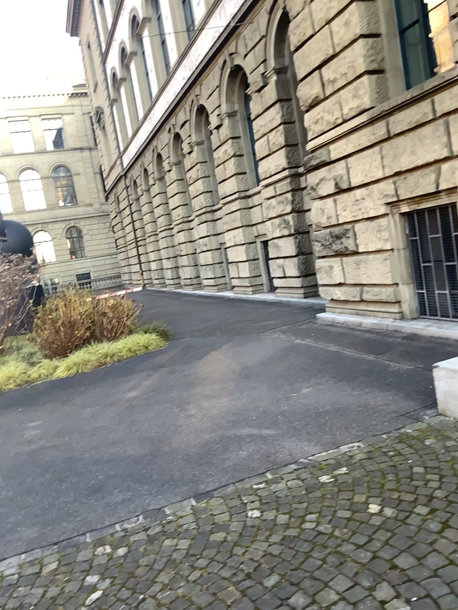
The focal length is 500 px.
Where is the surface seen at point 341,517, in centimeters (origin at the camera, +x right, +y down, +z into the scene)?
(64, 125, 287)

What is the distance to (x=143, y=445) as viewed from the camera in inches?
179

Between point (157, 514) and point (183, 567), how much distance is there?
0.65 m

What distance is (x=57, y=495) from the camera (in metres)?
3.86

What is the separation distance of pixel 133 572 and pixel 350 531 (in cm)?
119

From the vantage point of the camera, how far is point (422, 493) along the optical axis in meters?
2.97

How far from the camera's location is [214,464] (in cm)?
392

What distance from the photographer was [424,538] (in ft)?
8.36

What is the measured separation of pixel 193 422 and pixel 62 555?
6.82ft

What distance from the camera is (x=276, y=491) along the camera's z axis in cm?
332

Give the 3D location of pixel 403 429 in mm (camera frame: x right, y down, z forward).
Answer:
(1349, 1006, 3885)

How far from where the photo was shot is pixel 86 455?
455 cm

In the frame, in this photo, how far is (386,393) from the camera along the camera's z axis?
4.67 meters

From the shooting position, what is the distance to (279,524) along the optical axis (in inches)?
115

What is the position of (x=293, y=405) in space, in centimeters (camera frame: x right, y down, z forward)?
(64, 105, 495)
